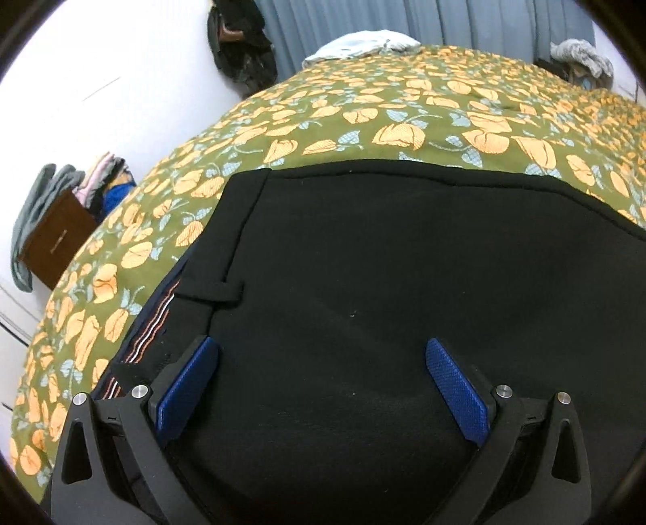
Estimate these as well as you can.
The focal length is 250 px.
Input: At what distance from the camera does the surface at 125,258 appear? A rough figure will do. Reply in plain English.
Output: From where the picture was taken, the surface at 125,258 is about 19 cm away.
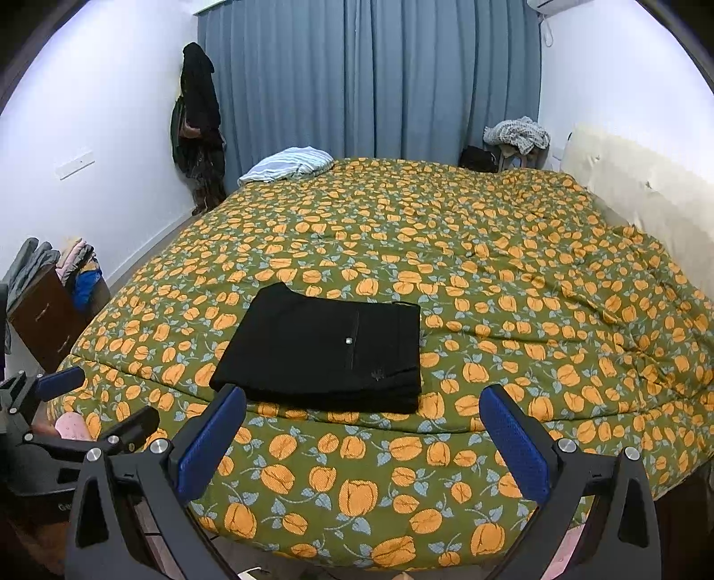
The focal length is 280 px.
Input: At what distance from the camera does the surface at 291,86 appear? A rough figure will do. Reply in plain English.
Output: From where the picture was taken, the surface at 291,86 is about 179 cm away.
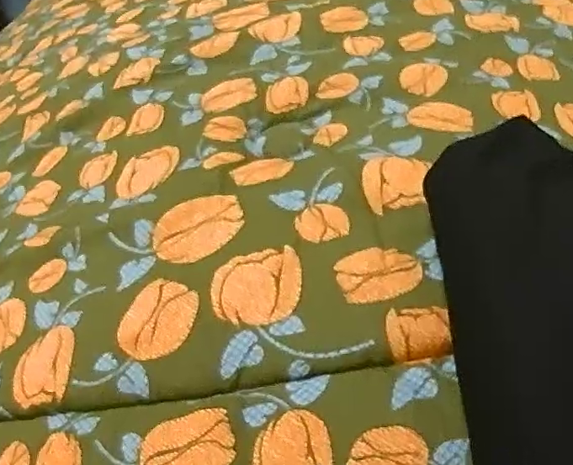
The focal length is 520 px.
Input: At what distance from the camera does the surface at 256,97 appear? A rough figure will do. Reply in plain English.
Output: From where the picture was taken, the surface at 256,97 is about 39 cm away.
